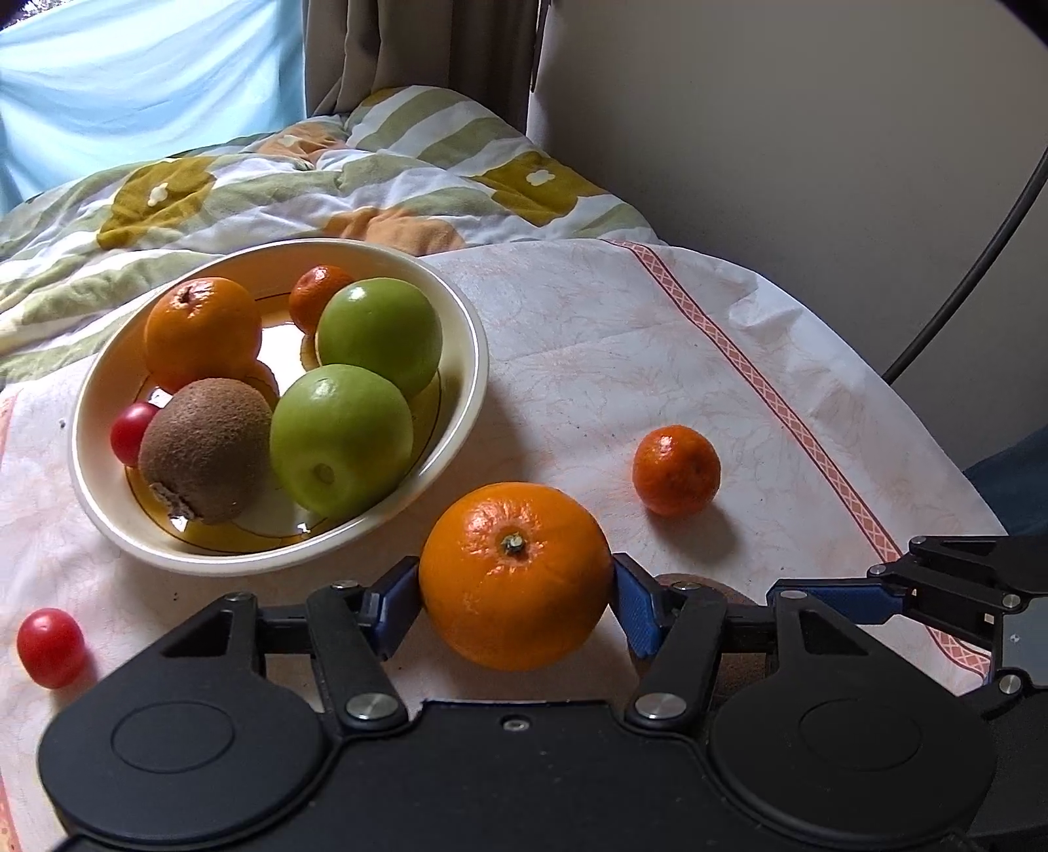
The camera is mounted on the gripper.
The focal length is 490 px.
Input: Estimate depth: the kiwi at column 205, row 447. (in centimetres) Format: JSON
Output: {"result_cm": 14.6}
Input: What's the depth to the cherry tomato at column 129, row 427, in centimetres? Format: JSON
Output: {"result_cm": 16.2}
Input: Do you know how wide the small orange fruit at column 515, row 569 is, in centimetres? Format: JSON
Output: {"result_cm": 5.3}
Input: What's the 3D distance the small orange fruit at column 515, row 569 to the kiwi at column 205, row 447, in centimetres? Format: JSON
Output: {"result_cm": 11.5}
